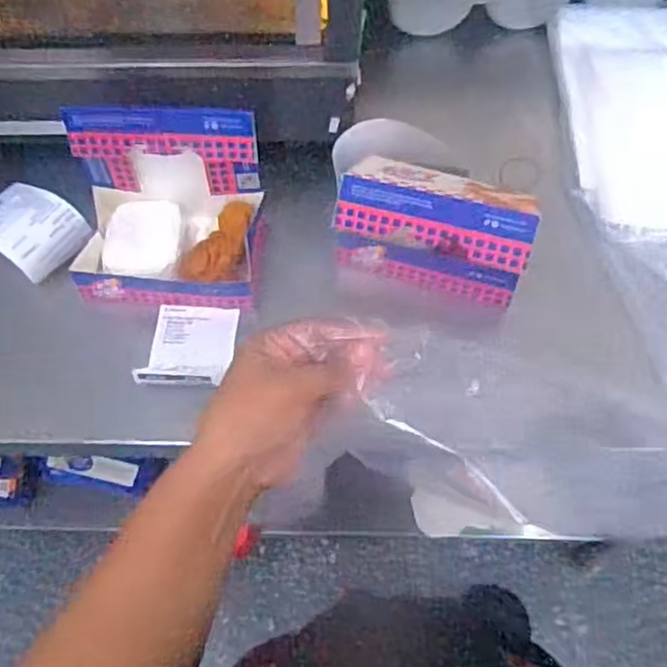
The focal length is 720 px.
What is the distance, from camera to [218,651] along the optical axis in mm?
378

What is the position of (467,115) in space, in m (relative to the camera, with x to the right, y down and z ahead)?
(0.158, -0.262, 0.843)

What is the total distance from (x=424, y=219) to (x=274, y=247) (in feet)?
0.746

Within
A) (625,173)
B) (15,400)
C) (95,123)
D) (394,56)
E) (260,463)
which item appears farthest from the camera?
(15,400)

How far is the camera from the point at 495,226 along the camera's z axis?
617 mm

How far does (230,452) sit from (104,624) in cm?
10.7

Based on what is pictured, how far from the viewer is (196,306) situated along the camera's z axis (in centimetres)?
69.6

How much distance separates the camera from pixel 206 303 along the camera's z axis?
692mm

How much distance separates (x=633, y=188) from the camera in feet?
2.470

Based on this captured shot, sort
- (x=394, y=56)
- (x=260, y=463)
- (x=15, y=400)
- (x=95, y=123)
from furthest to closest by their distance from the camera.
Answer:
(x=15, y=400) > (x=394, y=56) > (x=95, y=123) > (x=260, y=463)

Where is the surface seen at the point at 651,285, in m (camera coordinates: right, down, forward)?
(0.304, -0.049, 0.702)

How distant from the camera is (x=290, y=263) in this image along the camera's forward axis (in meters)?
0.813

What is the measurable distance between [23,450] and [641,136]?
1.043 meters

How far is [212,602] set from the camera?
0.388 meters

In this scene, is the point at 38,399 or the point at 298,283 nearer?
the point at 298,283

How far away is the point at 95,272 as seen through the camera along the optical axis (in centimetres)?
66.9

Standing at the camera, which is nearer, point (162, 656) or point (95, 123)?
point (162, 656)

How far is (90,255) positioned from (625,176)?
0.556 m

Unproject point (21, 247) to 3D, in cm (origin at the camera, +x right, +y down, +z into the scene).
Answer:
(-30.4, -8.5, 67.6)

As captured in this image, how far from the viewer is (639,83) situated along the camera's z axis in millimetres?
773

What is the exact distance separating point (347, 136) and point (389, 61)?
0.244 meters

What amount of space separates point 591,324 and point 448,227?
196mm

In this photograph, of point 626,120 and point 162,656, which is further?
point 626,120
